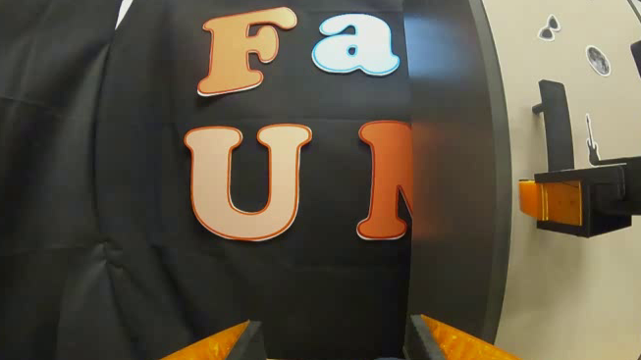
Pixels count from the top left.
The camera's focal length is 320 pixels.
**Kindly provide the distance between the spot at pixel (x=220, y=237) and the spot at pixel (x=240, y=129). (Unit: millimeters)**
303 millimeters

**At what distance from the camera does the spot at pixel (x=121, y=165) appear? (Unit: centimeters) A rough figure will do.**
72 centimeters

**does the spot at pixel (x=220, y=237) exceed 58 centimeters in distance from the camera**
yes

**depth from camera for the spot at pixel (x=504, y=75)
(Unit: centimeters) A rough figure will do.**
26 centimeters

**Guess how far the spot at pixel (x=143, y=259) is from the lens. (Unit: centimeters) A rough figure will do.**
72 centimeters

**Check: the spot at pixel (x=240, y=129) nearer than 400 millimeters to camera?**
no

